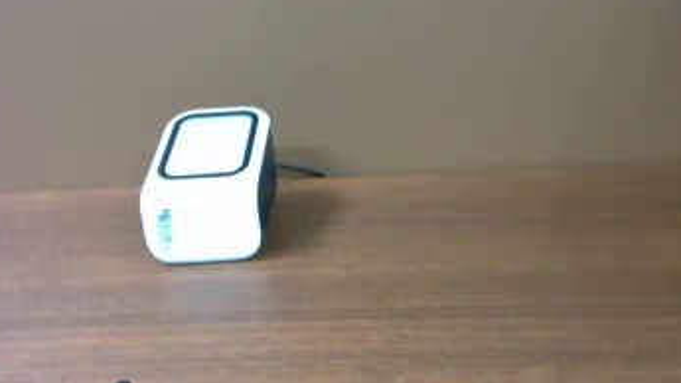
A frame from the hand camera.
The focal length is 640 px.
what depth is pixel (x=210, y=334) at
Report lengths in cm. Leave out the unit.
43.7

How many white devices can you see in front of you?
Just one

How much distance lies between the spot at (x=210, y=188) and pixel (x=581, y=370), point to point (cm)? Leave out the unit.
29.7

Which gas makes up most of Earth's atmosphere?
Nitrogen

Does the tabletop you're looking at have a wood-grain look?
Yes, the tabletop has a brown wood-grain look.

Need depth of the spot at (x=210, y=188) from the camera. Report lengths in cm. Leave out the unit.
50.3

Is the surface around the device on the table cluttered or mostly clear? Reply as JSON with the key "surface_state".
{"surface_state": "mostly clear"}

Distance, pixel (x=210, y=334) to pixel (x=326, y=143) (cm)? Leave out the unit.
25.3

